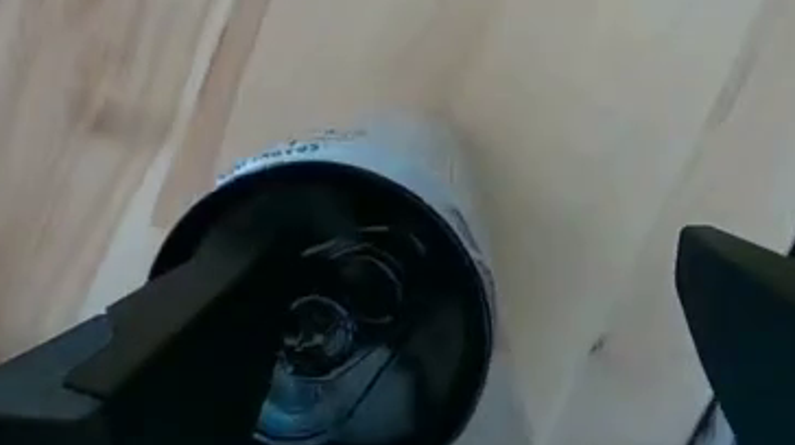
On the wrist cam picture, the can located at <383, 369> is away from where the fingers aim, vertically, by 0.8 in down.
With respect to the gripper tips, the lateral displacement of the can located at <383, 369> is 0.7 in to the left.
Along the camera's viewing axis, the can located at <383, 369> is 4.5 in out.
